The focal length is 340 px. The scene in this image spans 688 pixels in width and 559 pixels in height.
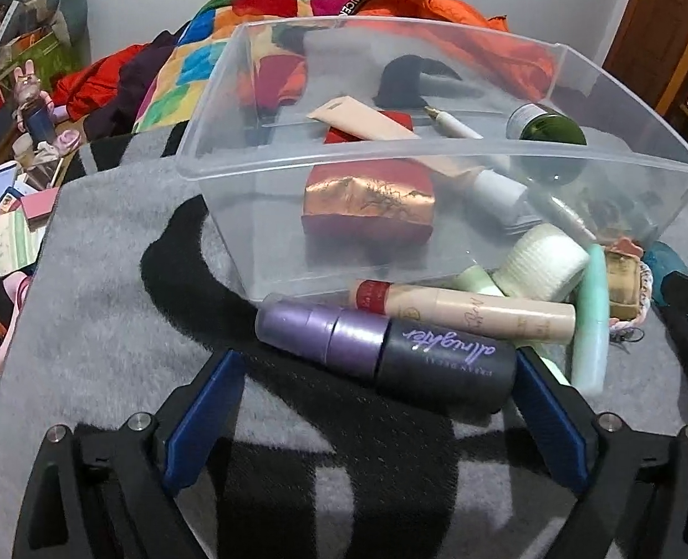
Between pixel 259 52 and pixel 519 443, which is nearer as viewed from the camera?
pixel 519 443

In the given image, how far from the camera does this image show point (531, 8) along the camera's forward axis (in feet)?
4.108

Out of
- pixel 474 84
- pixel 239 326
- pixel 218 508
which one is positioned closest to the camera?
pixel 218 508

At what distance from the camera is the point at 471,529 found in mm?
85

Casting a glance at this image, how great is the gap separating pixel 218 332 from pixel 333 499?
7.5 cm

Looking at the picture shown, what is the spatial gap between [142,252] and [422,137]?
0.602ft

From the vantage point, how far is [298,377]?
0.118 m

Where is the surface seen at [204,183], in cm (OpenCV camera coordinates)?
(-3.8, -2.5, 8.3)

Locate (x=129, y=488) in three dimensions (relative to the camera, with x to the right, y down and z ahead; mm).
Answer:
(-45, 43, 49)

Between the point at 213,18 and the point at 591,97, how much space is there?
28.21 inches

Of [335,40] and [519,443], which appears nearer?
[519,443]

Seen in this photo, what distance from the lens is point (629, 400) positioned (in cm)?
10.6

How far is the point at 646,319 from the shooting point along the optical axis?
0.429ft

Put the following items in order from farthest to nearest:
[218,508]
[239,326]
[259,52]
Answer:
[259,52] → [239,326] → [218,508]

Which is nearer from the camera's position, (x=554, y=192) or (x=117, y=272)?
(x=554, y=192)

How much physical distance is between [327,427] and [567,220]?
0.420 feet

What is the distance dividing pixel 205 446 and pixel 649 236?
0.256 metres

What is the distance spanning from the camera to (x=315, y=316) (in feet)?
0.371

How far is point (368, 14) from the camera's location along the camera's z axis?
415 mm

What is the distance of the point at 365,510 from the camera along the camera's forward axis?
0.300 feet

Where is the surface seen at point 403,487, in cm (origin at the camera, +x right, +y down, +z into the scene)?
(1.8, 6.9, 9.6)

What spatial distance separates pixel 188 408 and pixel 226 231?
0.178ft

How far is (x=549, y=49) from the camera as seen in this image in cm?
18.7
